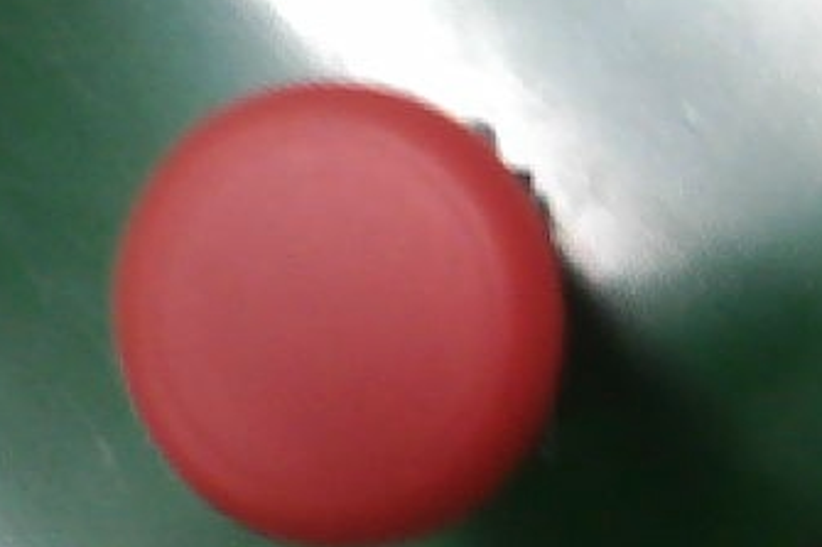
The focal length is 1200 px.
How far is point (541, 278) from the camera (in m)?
0.106
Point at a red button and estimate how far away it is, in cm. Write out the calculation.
Location: (339, 305)
Opposite edges: (339, 87), (339, 545)
Size in pixels = 545 - 87 = 458 px
True size: about 4.1 cm
Distance from the camera = focal length * true size / size in pixels = 1200 * 4.1 / 458 = 10.7 cm
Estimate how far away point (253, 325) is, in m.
0.106
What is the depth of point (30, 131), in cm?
18.1
